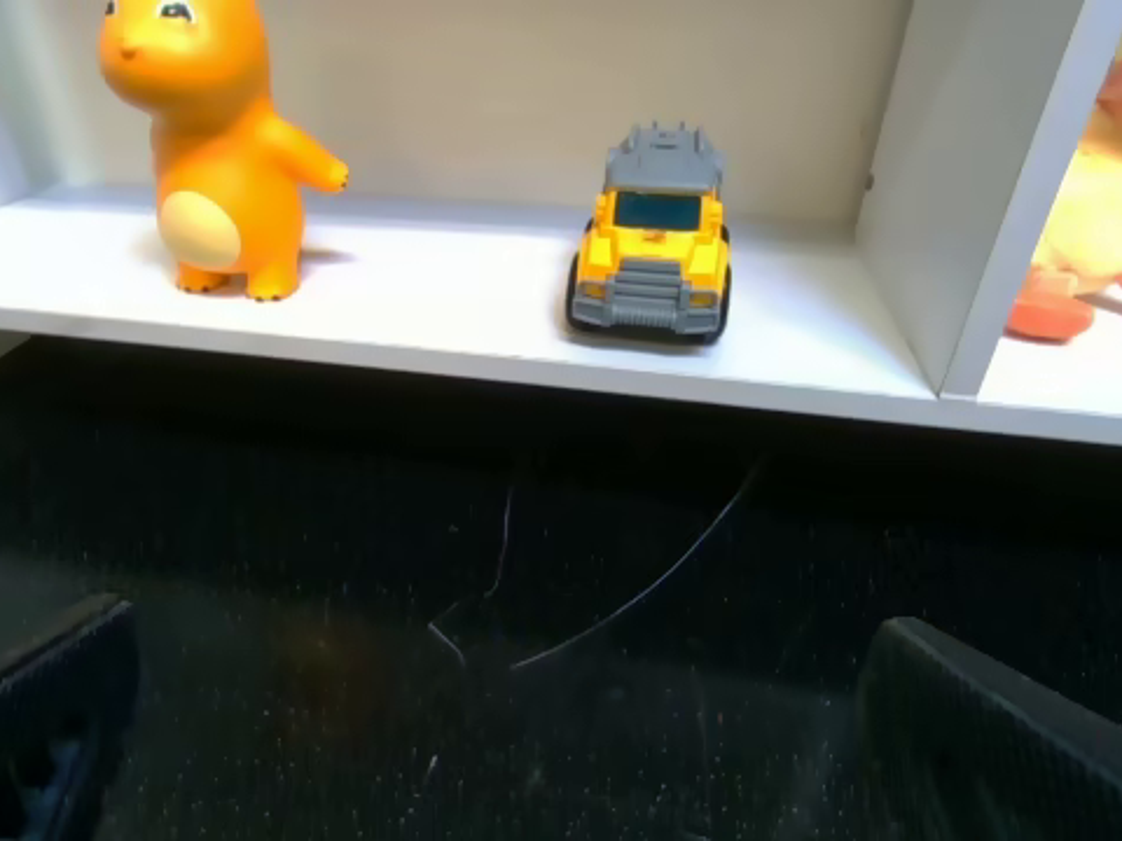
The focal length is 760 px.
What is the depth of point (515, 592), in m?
0.318
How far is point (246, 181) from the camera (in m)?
0.321
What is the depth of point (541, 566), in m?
0.331
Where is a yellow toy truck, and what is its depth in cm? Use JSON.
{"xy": [653, 276], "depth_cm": 28.0}
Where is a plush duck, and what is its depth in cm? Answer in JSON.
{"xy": [1104, 220], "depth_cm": 29.7}
